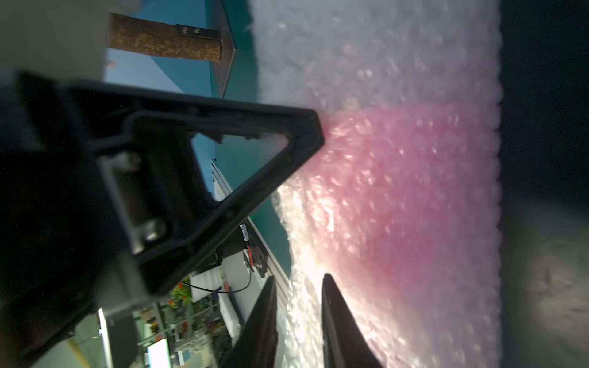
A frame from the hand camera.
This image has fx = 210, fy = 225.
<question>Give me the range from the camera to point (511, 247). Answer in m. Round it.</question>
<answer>0.11 meters</answer>
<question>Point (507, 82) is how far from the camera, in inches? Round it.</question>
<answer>4 inches</answer>
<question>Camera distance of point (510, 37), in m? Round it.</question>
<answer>0.09 meters</answer>
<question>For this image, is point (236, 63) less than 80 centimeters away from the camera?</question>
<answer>yes</answer>
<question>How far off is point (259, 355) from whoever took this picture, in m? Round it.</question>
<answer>0.06 meters</answer>
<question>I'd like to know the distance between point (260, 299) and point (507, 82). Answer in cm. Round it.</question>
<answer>14 centimeters</answer>
